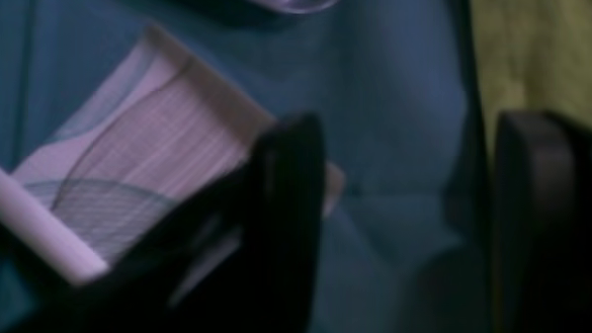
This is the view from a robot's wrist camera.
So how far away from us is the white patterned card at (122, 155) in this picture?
Roughly 0.258 m.
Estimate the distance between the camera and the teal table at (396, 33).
About 0.242 m.
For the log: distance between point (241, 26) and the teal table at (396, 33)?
About 0.070 m.
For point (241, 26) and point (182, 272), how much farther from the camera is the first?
0.187 m.
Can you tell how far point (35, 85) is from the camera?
0.278 m.
